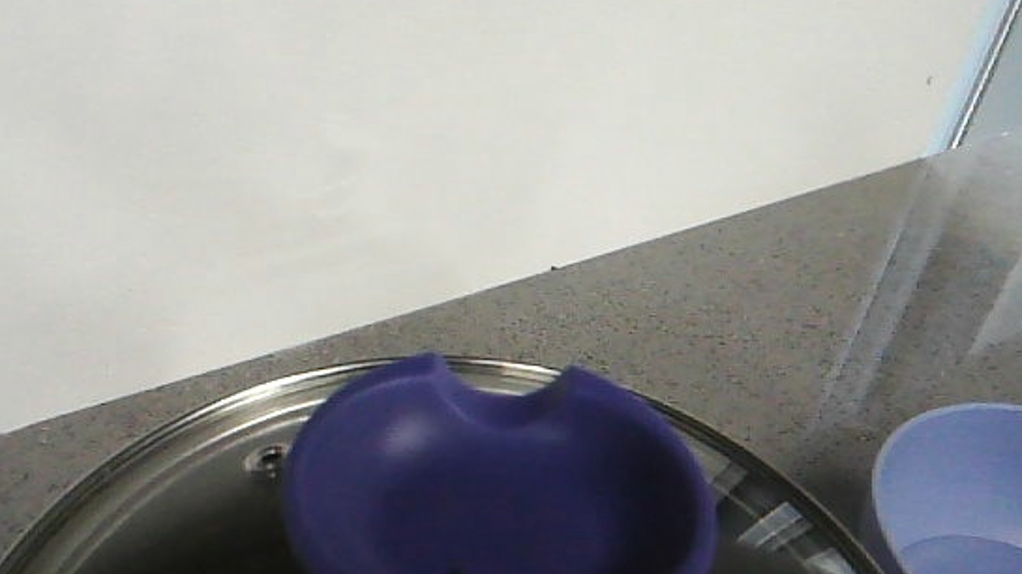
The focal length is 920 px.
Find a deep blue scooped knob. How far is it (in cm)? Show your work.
Location: (495, 518)
Opposite edges: (283, 501), (716, 541)
Size in pixels = √((716 − 283)² + (541 − 501)²) = 435 px
True size ≈ 5.9 cm
Distance = focal length × true size ÷ size in pixels = 920 × 5.9 ÷ 435 = 12.5 cm
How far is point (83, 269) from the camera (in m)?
0.369
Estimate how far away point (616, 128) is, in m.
0.505
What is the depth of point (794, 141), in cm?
61.3
